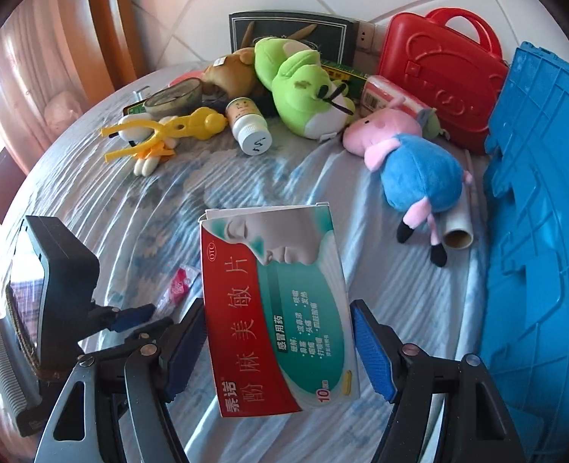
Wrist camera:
(1) Give me the depth of the spot at pixel [300, 100].
Solution: 26 cm
(2) How far is the spot at pixel [439, 227] from me, looking through this camera?
Solution: 24 cm
(3) The spot at pixel [331, 205]: more than 40 cm from the lens or not?
Solution: No
(4) Estimate the distance from the camera to the spot at pixel [332, 258].
Solution: 11 cm
(5) Which is nearer to us in this shot, the spot at pixel [147, 104] or the spot at pixel [405, 285]?
Solution: The spot at pixel [405, 285]
(6) Checking: how far is the spot at pixel [176, 187] from my camera right now?
Solution: 28 cm
